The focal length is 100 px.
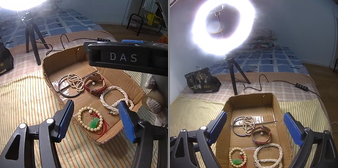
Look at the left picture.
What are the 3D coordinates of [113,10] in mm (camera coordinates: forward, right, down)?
(1457, 529, -1436)

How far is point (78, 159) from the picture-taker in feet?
0.56

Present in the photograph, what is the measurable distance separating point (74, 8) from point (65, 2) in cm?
20.3

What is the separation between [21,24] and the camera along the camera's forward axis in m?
0.69

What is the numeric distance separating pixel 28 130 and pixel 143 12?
2.61 metres

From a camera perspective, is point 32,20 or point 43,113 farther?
point 32,20

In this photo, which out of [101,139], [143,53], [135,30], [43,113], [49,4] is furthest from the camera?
[135,30]

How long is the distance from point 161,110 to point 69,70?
0.928 feet

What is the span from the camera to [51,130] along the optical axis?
7.4 cm

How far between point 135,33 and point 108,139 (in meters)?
1.94

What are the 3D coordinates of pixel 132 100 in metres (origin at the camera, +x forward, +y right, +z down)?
(0.255, 0.138, 0.049)

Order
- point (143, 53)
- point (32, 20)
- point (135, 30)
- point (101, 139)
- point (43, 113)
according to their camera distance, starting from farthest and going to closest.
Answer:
point (135, 30), point (32, 20), point (43, 113), point (101, 139), point (143, 53)

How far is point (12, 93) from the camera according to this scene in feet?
0.83

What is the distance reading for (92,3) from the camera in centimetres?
125.9

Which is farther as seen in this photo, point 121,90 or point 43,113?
point 121,90

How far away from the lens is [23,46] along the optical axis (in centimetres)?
42.1

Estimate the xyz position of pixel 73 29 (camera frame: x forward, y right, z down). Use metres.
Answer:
(0.585, -0.081, -0.361)

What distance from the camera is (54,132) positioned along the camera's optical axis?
0.237ft

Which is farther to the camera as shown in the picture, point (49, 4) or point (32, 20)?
point (49, 4)

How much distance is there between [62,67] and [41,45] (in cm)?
21.6

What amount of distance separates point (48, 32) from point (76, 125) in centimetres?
60.4

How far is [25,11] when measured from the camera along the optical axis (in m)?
0.22

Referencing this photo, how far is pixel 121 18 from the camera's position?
5.389ft
